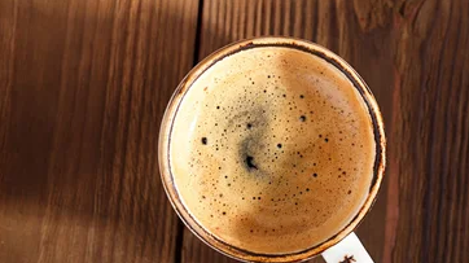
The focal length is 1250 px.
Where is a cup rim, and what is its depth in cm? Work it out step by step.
Position in the image: (169, 130)
Opposite edges: (192, 231), (347, 65)
Size in the image = √((347 - 192)² + (231 - 65)²) = 227 px
Physical size ≈ 8.3 cm
Depth = focal length × physical size / size in the image = 1250 × 8.3 / 227 = 45.7 cm
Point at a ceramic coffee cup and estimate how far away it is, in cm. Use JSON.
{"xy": [276, 157], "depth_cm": 47.9}
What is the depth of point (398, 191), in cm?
49.6
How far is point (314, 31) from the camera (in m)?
0.498
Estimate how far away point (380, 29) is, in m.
0.500
